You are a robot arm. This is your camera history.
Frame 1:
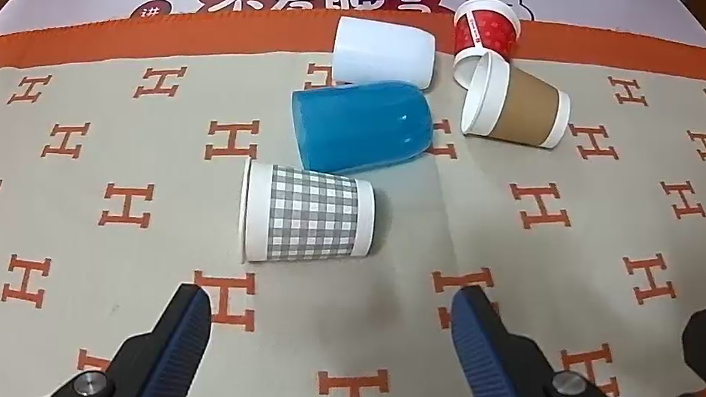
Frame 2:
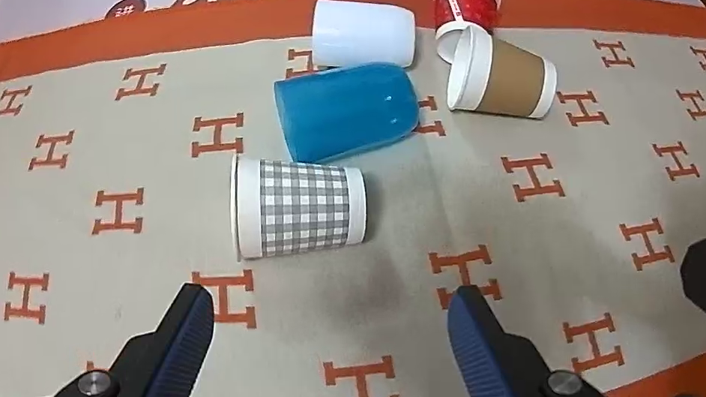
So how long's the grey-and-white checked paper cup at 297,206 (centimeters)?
9.0

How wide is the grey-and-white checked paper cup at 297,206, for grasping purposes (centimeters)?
6.1

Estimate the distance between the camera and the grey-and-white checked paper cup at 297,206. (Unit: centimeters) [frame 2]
29.7

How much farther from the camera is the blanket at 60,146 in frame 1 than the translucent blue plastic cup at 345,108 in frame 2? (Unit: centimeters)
5.5

